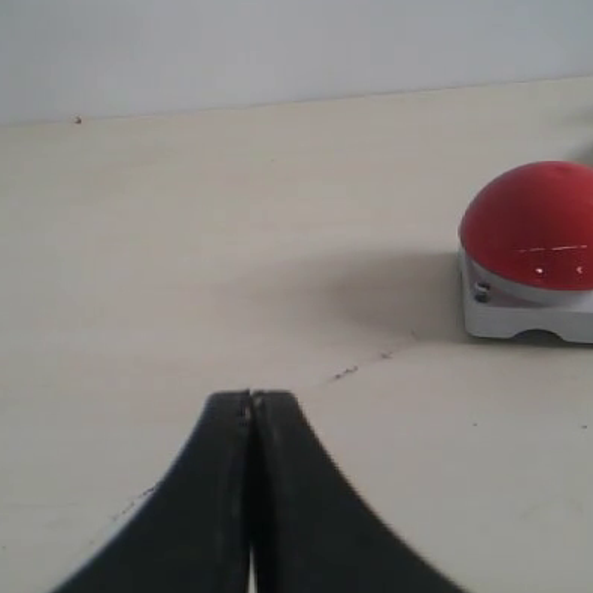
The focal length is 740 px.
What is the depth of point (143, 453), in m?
0.35
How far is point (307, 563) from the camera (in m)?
0.07
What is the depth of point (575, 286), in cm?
34.1
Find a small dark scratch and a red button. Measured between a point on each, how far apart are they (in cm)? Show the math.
Small dark scratch: at (364, 364), depth ≈ 38.6 cm
Red button: at (554, 228), depth ≈ 34.4 cm
Offset in the image plane ≈ 10.7 cm
Depth offset = 38.6 - 34.4 = 4.2 cm
Total distance = sqrt(offset in the image plane^2 + depth offset^2) = sqrt(10.7^2 + 4.2^2) = 11.5 cm
